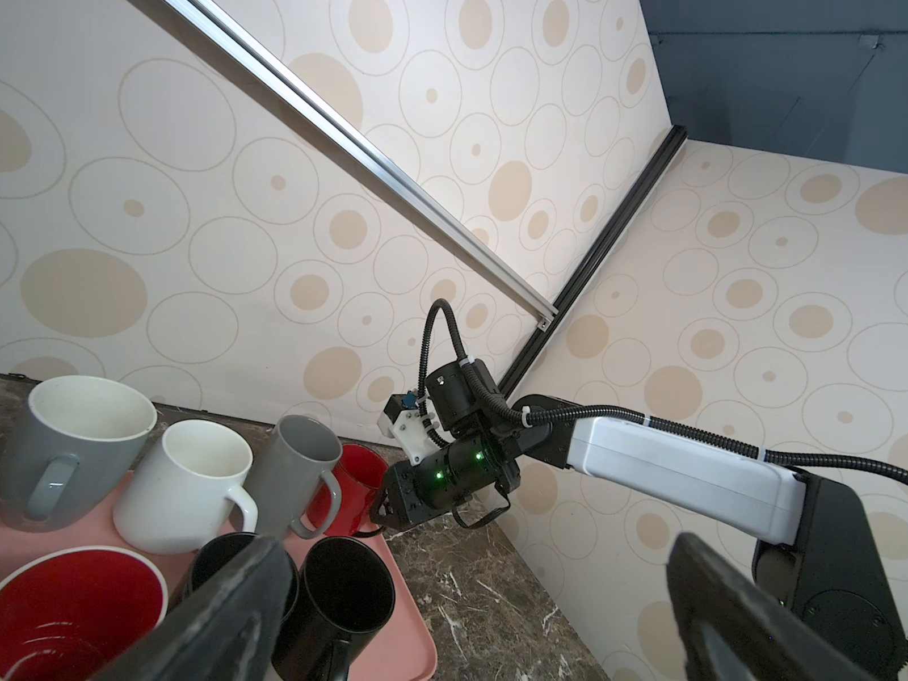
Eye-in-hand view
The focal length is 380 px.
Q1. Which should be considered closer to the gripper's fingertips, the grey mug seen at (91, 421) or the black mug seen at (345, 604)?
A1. the black mug

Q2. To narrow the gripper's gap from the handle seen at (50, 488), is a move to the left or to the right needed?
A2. left

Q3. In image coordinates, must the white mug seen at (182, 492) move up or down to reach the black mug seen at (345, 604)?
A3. down

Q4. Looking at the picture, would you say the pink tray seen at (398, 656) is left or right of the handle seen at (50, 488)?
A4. right

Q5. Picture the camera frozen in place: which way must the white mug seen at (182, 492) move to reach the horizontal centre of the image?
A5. right

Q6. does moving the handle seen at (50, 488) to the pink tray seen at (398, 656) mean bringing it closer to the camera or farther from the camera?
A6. farther

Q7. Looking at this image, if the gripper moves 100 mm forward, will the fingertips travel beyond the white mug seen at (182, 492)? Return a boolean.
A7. false

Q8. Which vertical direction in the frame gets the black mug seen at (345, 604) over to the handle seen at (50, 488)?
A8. up

